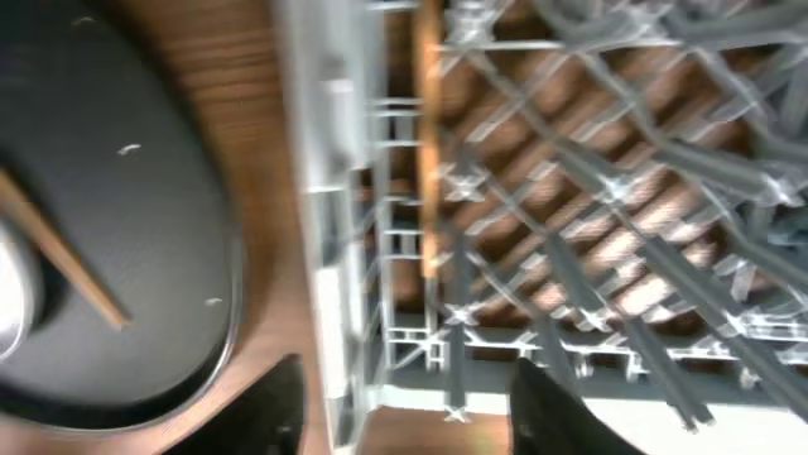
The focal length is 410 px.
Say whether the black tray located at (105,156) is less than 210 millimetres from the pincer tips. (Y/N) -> N
